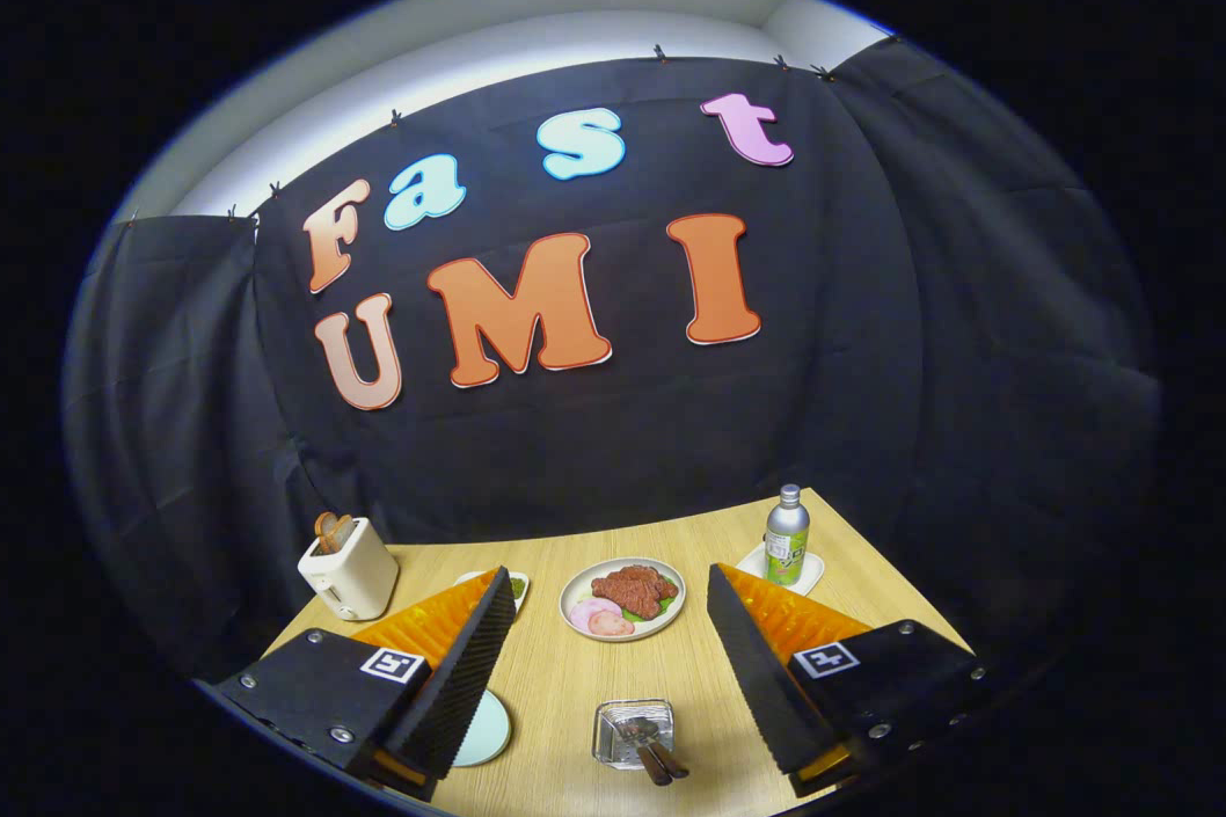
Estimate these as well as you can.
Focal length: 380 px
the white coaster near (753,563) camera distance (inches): 21.5
